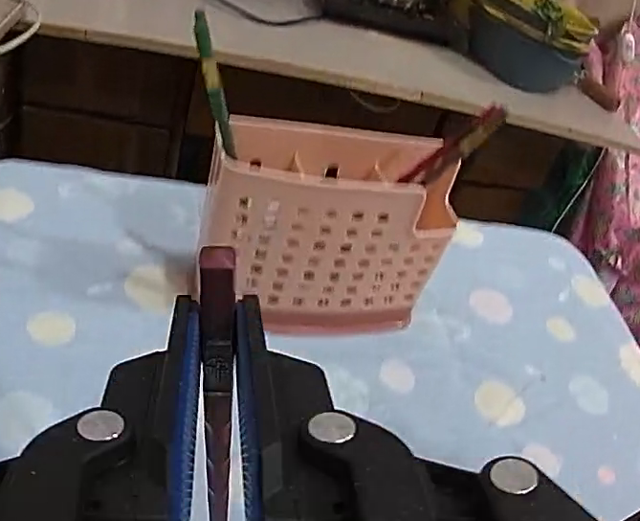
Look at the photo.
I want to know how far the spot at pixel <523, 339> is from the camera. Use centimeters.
That's 52.1 cm.
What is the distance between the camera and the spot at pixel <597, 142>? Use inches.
Depth: 36.3 in.
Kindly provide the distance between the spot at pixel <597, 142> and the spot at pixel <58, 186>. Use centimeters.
About 84.5 cm apart.
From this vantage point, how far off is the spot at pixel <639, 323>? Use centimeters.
It's about 112.0 cm away.
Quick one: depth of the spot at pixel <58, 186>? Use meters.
The depth is 0.502 m.
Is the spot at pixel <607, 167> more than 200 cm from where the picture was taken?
no
